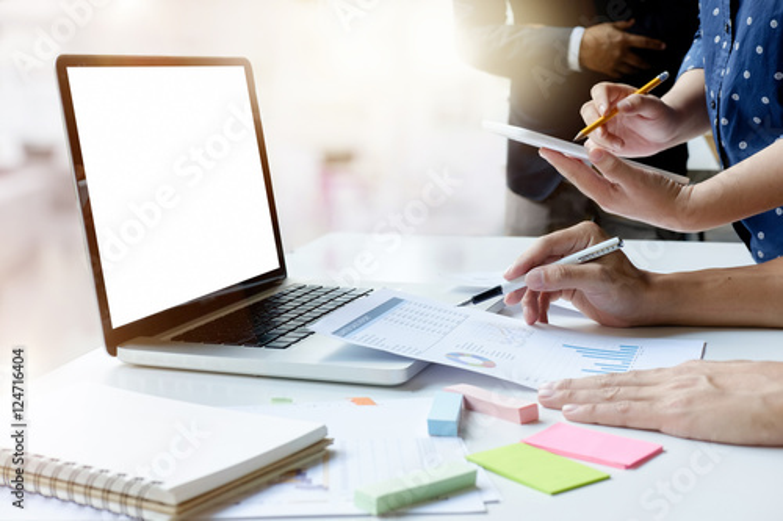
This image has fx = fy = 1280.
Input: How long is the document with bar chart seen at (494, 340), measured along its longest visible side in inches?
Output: approximately 10.7 inches
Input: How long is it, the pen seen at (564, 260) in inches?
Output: approximately 5.1 inches
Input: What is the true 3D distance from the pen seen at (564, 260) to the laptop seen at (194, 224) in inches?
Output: approximately 11.2 inches
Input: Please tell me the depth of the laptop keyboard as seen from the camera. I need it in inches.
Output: approximately 38.2 inches
